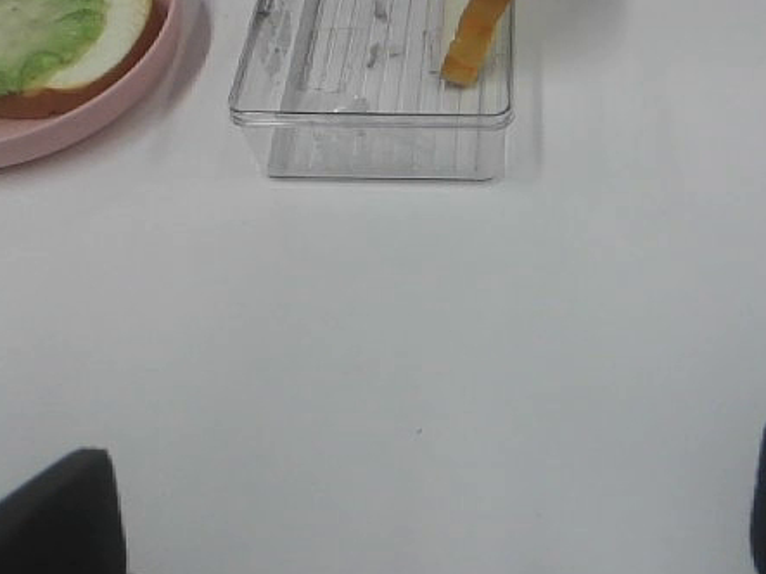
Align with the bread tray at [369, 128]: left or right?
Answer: Left
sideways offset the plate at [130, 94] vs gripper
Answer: 14 centimeters left
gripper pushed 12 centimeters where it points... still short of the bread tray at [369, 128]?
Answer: Yes
